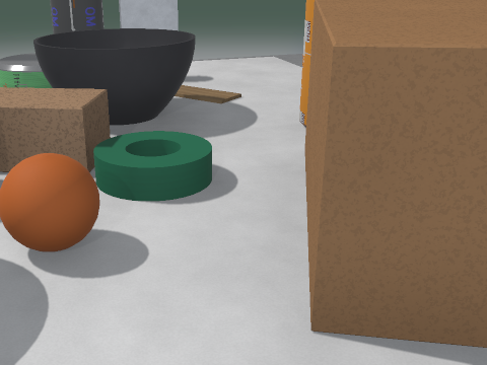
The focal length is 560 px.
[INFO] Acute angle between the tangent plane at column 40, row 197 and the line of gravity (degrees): 28 degrees
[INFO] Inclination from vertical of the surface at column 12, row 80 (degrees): 0 degrees
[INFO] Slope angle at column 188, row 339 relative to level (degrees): 0 degrees
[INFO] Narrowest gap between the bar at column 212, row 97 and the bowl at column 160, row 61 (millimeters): 35 millimetres
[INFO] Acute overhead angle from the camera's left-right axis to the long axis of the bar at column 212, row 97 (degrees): 32 degrees
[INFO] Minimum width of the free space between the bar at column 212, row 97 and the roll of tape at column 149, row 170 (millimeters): 154 millimetres
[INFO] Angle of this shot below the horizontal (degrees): 22 degrees
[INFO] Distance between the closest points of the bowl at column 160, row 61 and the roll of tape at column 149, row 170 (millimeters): 63 millimetres
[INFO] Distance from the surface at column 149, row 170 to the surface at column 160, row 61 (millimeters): 137 millimetres
